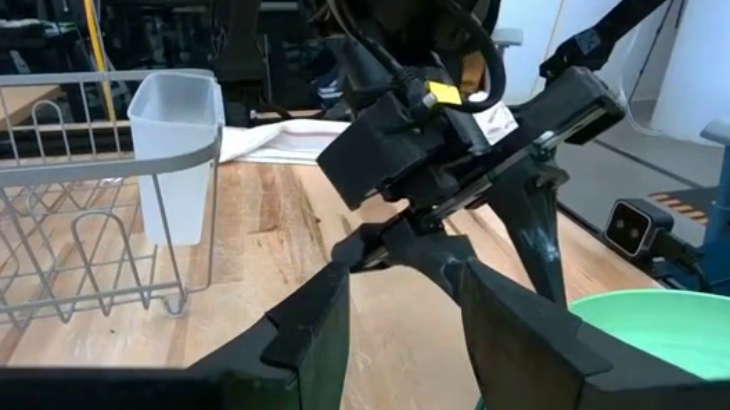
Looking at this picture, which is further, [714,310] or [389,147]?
[714,310]

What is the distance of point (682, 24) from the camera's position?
3319 millimetres

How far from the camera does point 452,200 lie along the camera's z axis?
25.5 centimetres

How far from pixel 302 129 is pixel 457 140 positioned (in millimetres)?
509

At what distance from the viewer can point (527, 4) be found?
310.9cm

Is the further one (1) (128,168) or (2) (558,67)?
(2) (558,67)

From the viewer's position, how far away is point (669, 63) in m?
3.44

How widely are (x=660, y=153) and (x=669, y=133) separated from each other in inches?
25.47

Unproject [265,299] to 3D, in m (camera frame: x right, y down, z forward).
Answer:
(-0.084, 0.080, 0.375)

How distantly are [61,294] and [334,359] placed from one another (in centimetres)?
38.2

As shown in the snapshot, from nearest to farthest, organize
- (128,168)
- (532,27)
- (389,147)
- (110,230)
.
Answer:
(389,147) < (128,168) < (110,230) < (532,27)

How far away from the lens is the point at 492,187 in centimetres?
23.2

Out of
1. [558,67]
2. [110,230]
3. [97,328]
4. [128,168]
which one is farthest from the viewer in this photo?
[558,67]

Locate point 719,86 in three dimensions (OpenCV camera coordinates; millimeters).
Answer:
(2379, -796, 3037)

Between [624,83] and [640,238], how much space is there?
12.962 feet

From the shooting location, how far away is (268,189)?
0.57 metres

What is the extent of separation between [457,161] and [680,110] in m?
3.89

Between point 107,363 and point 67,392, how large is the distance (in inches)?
12.88

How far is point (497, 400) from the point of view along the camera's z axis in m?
0.08

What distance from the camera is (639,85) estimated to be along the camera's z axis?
3.76 meters

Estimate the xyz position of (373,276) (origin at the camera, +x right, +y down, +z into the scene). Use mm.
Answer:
(7, 64, 407)

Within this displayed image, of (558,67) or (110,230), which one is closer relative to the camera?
(110,230)

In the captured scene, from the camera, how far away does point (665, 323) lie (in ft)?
0.92
